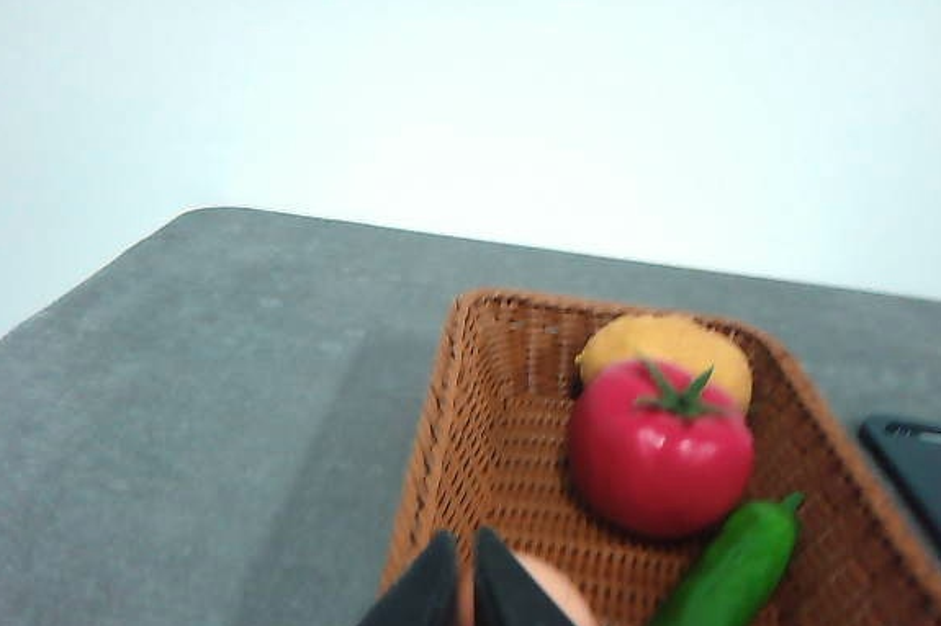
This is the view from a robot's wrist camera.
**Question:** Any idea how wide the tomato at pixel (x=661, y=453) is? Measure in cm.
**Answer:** Close to 8.3 centimetres.

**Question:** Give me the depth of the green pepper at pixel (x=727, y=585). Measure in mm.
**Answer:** 291 millimetres or so.

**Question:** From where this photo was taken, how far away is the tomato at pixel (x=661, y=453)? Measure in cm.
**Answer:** I'd say 31.8 centimetres.

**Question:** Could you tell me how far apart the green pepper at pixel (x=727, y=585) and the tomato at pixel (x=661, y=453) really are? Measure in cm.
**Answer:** 5.9 centimetres

